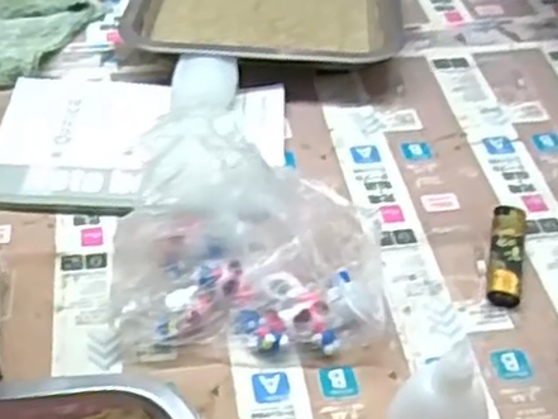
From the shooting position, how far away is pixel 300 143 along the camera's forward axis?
595 mm

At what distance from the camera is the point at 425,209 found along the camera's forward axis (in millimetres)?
551

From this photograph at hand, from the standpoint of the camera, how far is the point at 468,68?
67.3 cm

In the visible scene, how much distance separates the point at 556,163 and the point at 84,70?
0.35 m

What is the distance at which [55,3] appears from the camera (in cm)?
69.8

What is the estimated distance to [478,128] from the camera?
0.62 m

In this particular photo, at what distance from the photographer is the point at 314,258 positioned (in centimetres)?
46.5

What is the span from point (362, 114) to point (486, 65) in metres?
0.12

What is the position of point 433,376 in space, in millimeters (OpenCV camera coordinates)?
(68, 74, 372)

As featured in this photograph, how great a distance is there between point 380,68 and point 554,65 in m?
0.14

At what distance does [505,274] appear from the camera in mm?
493

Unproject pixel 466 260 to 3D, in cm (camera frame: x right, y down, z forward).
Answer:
(11.3, 3.2, 51.8)

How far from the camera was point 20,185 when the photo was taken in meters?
0.54

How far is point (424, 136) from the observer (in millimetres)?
608

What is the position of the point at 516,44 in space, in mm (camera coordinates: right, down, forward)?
(187, -128, 693)

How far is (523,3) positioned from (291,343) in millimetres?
430
